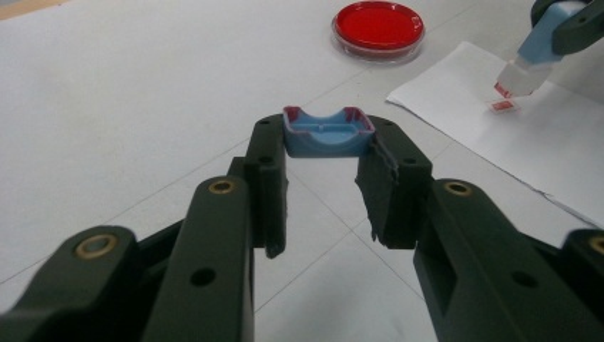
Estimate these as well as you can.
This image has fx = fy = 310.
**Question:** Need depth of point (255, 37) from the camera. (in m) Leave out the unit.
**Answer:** 0.280

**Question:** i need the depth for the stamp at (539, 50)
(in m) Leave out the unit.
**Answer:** 0.178

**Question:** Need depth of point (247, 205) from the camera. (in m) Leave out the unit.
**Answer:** 0.072

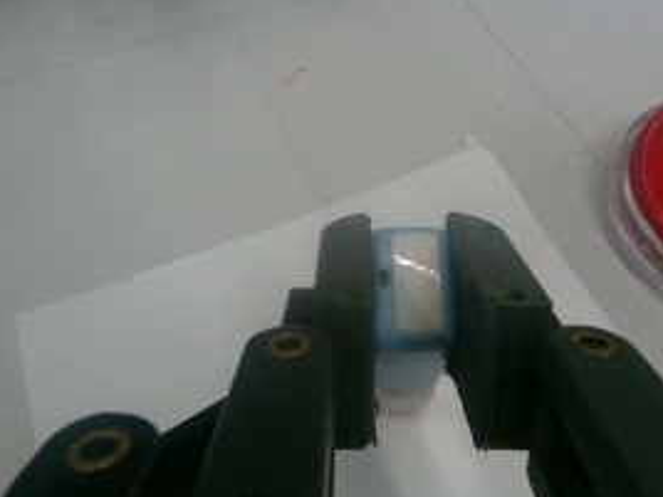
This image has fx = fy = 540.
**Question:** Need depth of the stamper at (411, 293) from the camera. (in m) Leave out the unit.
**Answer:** 0.089

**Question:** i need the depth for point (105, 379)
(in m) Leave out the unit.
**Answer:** 0.145

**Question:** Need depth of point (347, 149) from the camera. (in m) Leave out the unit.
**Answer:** 0.180

